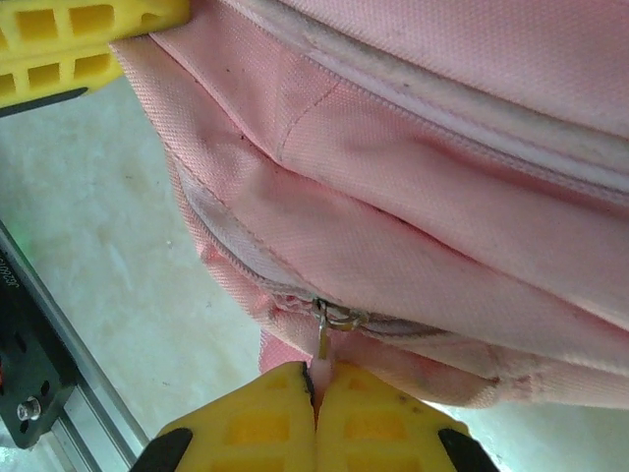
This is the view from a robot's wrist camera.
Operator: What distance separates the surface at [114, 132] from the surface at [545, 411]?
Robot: 22.8 cm
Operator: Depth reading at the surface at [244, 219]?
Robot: 10.9 cm
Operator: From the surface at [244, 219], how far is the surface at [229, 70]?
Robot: 4.4 cm
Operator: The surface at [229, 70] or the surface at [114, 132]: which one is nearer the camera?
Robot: the surface at [229, 70]
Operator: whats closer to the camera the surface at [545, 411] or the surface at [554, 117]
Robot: the surface at [554, 117]
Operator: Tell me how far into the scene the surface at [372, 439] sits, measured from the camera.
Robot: 6.1 cm
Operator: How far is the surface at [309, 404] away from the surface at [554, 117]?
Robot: 8.3 cm
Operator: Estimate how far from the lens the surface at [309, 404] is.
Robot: 7.1 cm
